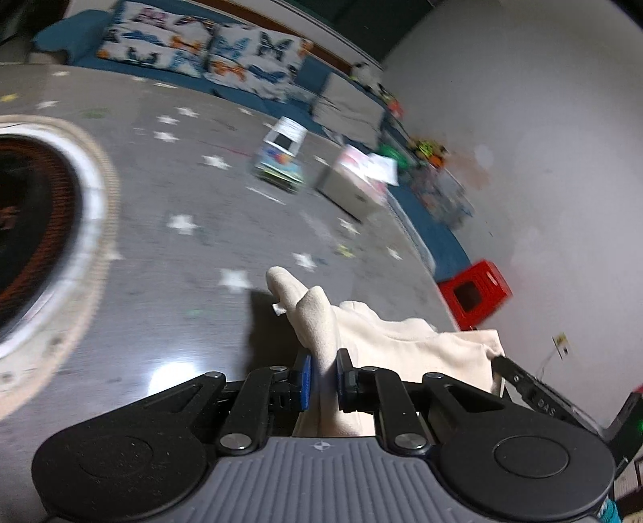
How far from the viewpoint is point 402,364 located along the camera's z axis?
22.8cm

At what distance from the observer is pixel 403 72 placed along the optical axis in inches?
93.25

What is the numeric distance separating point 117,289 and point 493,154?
2.353 meters

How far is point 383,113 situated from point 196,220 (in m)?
2.401

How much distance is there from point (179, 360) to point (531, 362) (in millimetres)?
2107

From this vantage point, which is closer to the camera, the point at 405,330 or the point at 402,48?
the point at 405,330

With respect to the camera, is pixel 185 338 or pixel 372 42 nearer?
pixel 185 338

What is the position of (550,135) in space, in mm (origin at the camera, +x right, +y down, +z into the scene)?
(1600, -1035, 1458)

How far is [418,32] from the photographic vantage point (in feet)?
7.166

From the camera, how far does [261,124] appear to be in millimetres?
448

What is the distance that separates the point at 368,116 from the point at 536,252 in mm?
1602

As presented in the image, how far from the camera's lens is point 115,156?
22.0cm

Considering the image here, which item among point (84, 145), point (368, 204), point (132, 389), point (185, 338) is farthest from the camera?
point (368, 204)

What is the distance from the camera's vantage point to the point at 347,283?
0.322 metres

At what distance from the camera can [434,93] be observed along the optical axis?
2143 mm

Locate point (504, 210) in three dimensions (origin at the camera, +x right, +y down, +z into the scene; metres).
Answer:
(1.267, -0.503, 1.770)

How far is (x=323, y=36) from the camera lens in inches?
76.13

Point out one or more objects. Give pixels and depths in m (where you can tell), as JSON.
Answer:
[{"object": "round black induction hob", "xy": [23, 226]}, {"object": "grey star-patterned table", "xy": [192, 257], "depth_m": 0.218}, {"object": "cream garment", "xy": [386, 341], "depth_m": 0.227}]
